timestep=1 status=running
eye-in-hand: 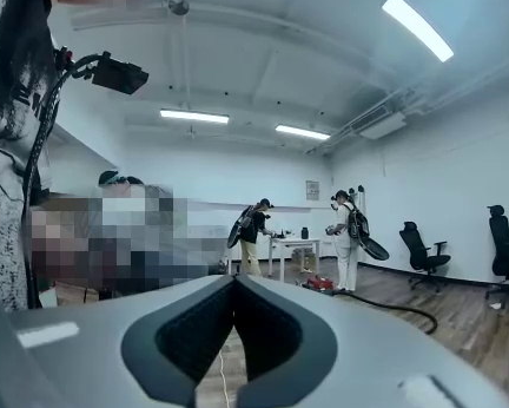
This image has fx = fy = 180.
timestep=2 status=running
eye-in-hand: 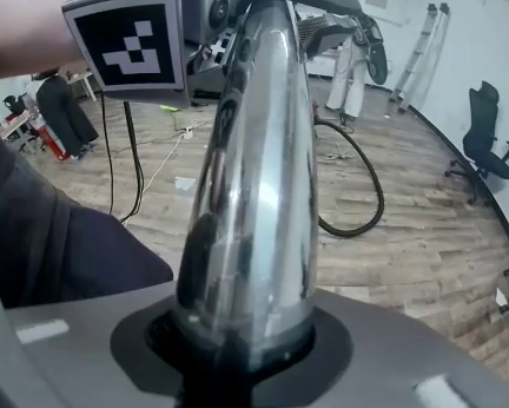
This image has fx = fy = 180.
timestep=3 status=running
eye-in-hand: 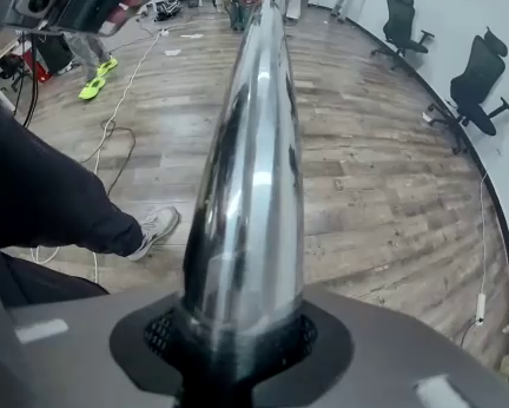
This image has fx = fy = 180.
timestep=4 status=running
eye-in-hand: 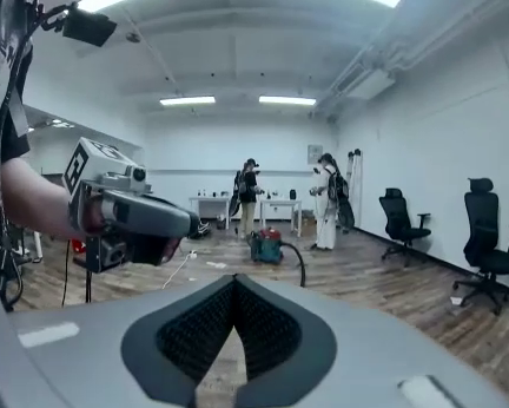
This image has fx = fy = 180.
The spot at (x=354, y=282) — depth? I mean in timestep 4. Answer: 1.86 m
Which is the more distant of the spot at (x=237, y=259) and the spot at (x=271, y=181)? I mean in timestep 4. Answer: the spot at (x=271, y=181)
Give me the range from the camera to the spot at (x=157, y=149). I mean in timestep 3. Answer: 0.87 m
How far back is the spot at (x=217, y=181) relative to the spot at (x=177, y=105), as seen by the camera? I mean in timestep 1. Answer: 1.18 m
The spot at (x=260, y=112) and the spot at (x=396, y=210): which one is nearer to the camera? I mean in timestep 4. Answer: the spot at (x=396, y=210)
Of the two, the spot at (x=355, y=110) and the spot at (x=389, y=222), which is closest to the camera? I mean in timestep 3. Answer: the spot at (x=389, y=222)
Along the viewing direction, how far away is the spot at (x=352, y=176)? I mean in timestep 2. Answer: 1.38 m
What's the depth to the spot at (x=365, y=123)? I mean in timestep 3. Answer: 1.15 m
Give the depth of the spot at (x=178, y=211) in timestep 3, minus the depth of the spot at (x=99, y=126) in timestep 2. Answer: -1.21 m
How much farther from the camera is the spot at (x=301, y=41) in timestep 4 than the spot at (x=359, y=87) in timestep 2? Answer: 0.58 m
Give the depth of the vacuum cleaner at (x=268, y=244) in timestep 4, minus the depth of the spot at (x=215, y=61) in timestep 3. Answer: 1.13 m
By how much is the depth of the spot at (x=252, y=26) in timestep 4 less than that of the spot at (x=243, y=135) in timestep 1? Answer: 2.10 m
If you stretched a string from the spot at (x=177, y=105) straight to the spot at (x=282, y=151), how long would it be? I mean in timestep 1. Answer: 2.95 m
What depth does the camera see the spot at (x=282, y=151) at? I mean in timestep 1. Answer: 4.79 m
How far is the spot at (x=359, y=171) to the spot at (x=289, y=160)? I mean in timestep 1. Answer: 1.90 m
